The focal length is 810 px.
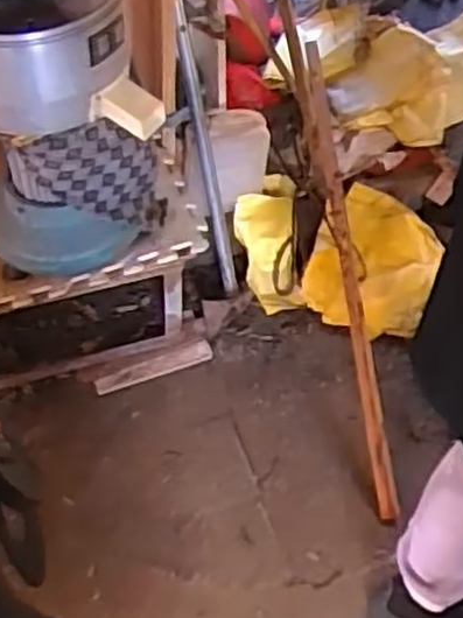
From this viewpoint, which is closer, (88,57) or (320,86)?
(88,57)

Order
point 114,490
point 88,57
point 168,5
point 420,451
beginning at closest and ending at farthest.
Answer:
point 88,57
point 168,5
point 114,490
point 420,451

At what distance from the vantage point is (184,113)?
1.748 m

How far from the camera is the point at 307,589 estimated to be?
5.181 feet

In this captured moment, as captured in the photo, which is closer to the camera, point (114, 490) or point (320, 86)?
point (114, 490)

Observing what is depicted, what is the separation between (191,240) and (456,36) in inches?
37.44

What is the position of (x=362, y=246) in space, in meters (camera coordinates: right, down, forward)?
(0.325, -0.159, 2.029)

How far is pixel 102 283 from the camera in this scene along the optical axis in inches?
62.36

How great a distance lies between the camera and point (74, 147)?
1365mm

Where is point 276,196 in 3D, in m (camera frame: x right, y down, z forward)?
(0.119, -0.296, 2.097)

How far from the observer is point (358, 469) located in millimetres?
1734

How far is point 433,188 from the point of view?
214.8 cm

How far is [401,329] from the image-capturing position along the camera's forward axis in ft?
6.256

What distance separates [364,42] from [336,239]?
1.898ft

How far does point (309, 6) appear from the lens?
8.789 ft

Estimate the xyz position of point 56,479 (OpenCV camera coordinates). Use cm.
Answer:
(-35.6, 33.9, 169.1)

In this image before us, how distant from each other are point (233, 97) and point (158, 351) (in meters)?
0.788

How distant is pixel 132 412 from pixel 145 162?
1.872 feet

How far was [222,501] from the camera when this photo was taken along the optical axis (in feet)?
5.511

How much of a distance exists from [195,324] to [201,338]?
0.041m

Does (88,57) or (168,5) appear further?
(168,5)

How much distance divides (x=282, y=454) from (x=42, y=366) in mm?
569

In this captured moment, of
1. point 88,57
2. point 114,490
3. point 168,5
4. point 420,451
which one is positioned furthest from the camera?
point 420,451
